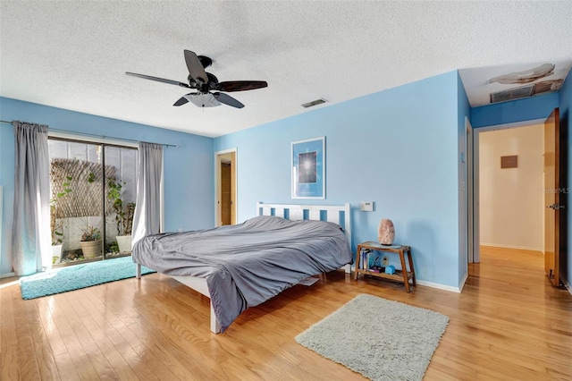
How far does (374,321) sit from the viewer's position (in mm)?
2170

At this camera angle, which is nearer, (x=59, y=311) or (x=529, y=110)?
(x=59, y=311)

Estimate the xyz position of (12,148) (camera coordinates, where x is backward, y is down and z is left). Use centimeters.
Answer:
(-360, -59, 388)

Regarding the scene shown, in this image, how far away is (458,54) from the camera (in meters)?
2.46

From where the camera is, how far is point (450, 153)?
9.37ft

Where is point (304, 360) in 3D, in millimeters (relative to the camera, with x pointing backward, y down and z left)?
(-1694, 1134, -122)

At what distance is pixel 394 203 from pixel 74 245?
516 centimetres

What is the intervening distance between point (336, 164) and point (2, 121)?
185 inches

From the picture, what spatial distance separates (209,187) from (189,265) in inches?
154

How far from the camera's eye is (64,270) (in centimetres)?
375

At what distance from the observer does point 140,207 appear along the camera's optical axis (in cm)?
477

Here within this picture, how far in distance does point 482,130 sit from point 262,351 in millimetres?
4435

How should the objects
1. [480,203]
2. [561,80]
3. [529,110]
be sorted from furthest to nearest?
[480,203]
[529,110]
[561,80]

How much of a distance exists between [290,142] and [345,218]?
5.62 ft

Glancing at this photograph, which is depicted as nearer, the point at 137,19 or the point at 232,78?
the point at 137,19

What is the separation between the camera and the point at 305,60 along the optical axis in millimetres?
2588

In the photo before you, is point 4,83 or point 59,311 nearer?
point 59,311

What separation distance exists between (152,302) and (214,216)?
3451 millimetres

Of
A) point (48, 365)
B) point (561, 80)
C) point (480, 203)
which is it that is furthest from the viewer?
point (480, 203)

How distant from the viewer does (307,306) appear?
2.54 metres

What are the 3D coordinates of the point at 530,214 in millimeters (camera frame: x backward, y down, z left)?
(-4758, 443, -4573)

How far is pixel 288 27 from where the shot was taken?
6.77ft

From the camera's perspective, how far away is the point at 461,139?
303 cm
